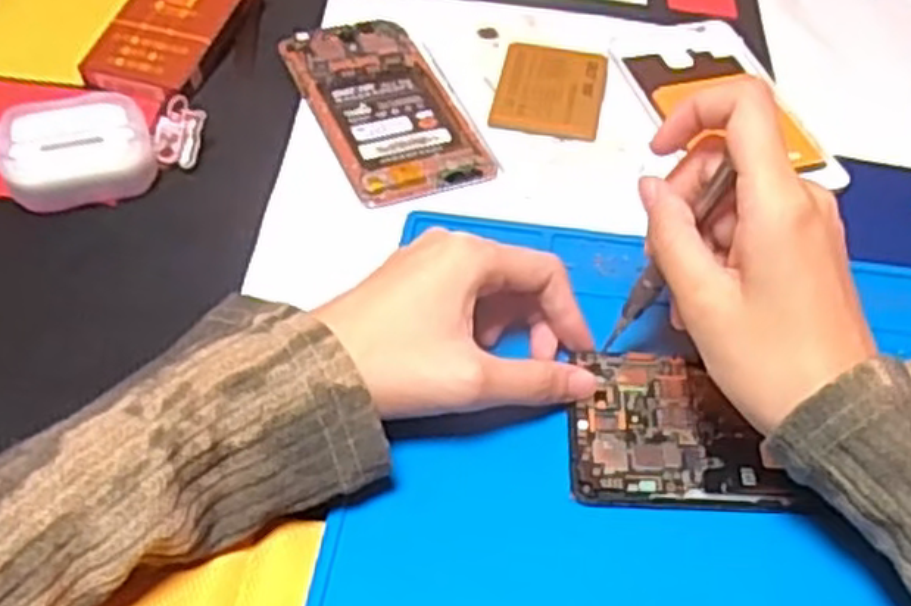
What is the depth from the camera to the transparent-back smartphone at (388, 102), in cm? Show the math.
Edges: (339, 25), (435, 193)
Real span across the line of sight ≈ 9.9 cm
Span in pixels = √((435 − 339)² + (193 − 25)²) = 193 px
Focal length ≈ 970 px
Depth = focal length × real span / span in pixels = 970 × 9.9 / 193 = 49.8 cm
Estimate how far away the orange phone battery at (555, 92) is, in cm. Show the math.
Edges: (497, 83), (603, 101)
Real span across the line of sight ≈ 5.7 cm
Span in pixels = √((603 − 497)² + (101 − 83)²) = 108 px
Depth = focal length × real span / span in pixels = 970 × 5.7 / 108 = 51.2 cm
